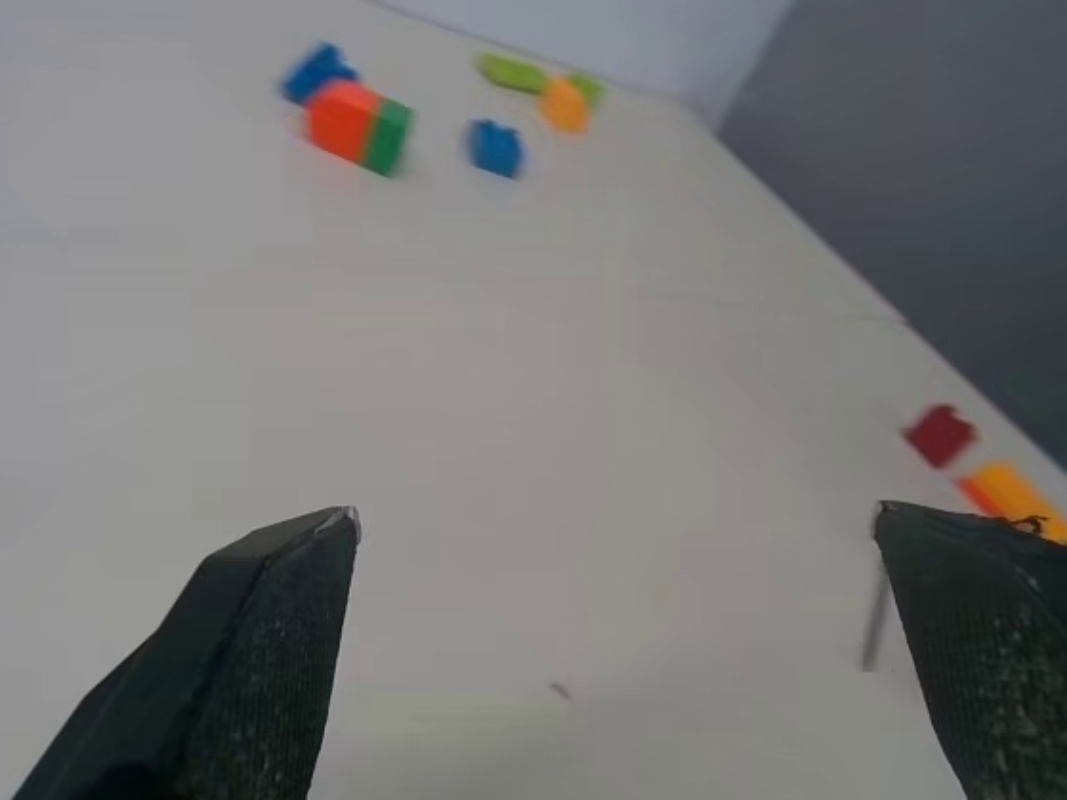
The orange brick at (x=342, y=113) measures 35 millimeters across.
